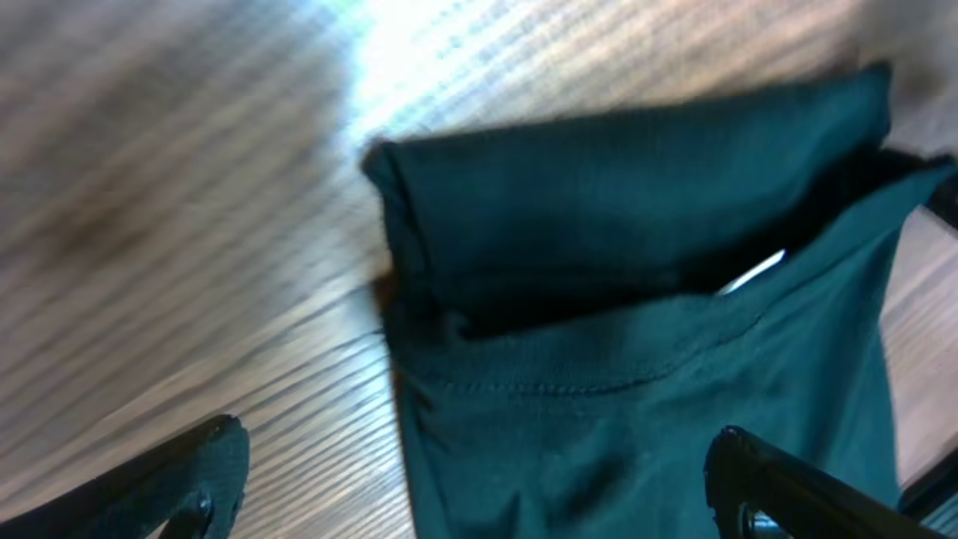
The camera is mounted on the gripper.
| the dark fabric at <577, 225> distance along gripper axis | 7.0 cm |
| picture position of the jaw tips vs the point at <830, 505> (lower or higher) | higher |
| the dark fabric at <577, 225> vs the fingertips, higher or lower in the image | higher |
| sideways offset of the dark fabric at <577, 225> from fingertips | right: 3.0 cm |
